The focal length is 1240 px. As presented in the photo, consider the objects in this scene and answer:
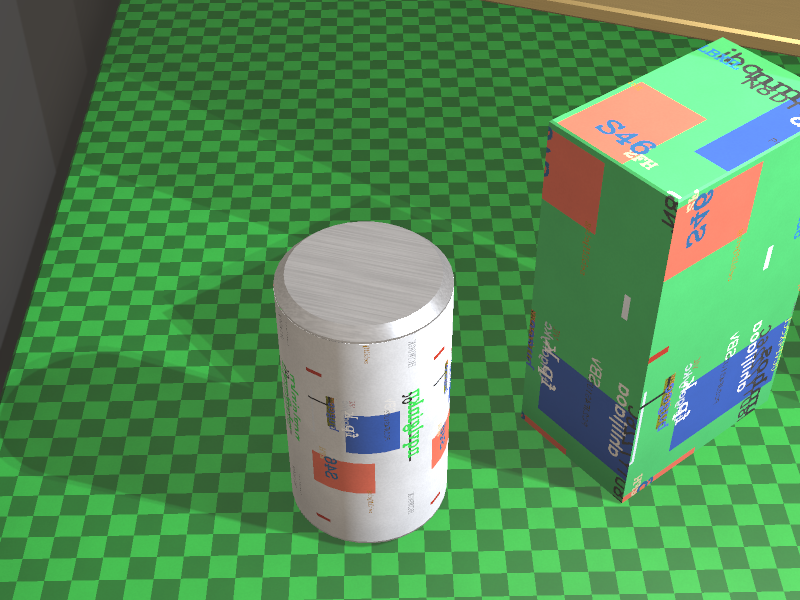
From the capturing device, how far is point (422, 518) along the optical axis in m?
0.51

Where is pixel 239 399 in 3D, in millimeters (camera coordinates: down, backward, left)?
(46, -569, 74)

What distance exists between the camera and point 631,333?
46.7 centimetres

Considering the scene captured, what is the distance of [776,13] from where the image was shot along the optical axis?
808mm

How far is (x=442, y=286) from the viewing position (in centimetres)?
44.4

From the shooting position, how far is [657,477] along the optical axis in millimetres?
533

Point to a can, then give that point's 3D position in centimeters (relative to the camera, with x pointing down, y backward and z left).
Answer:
(366, 377), at (2.8, -43.9, 1.2)

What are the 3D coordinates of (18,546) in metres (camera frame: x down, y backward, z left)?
(0.101, -0.508, 0.157)

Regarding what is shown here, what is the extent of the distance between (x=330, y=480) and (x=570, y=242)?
0.13 m

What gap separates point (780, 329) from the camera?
53.2cm

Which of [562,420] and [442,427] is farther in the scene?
[562,420]

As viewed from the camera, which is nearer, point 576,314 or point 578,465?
point 576,314

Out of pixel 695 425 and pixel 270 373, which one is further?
pixel 270 373

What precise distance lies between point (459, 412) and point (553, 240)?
0.377ft

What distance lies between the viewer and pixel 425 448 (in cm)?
47.9

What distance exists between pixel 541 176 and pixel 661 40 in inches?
6.85

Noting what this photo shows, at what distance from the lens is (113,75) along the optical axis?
2.545 feet

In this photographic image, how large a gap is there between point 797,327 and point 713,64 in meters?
0.18
